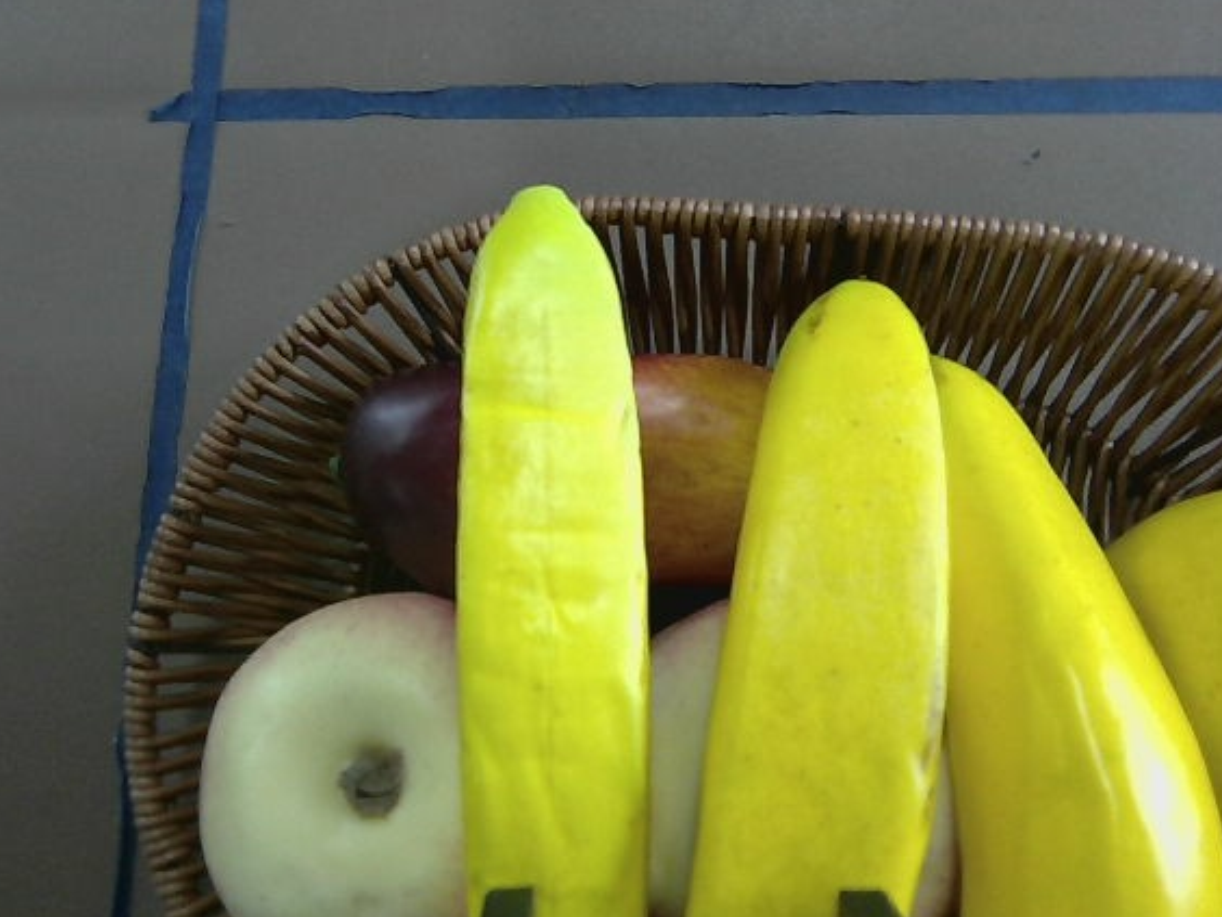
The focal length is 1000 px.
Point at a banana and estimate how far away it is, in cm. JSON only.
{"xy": [553, 558], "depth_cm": 17.1}
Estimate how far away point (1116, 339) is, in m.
0.24
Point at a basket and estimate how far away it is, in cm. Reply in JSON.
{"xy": [1136, 352], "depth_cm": 23.6}
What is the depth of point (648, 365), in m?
0.22
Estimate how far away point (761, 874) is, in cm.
15.8
